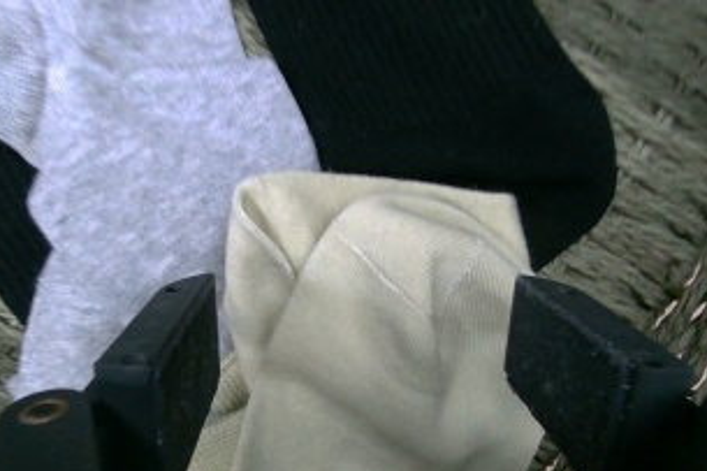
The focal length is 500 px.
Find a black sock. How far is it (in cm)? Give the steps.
Pixel: (443, 93)
Edges: (314, 134), (610, 134)
Size in pixels = 610 - 314 = 296 px
True size ≈ 8.6 cm
Depth = focal length × true size / size in pixels = 500 × 8.6 / 296 = 14.5 cm
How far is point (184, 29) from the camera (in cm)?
14.0
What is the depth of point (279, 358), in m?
0.121
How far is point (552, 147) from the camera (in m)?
0.141
